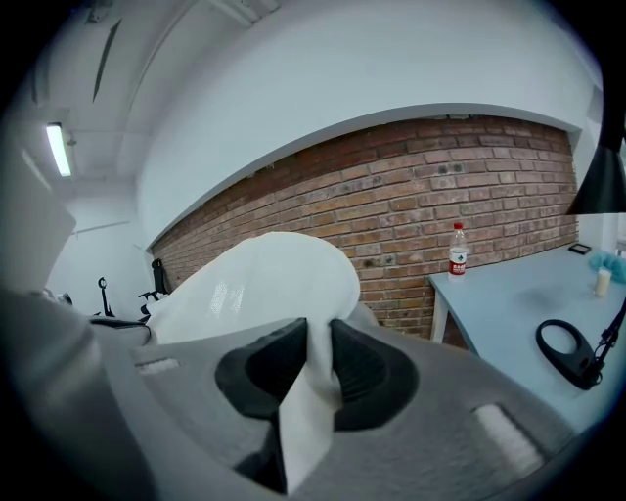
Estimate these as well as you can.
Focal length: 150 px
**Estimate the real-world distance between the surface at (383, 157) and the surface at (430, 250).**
About 17.6 inches.

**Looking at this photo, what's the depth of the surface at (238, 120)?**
About 22.9 inches from the camera.

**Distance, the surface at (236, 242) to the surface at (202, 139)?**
Approximately 29.2 inches.

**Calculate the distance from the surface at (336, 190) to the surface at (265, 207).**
Roughly 16.2 inches in a straight line.

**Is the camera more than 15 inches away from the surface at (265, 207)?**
Yes.

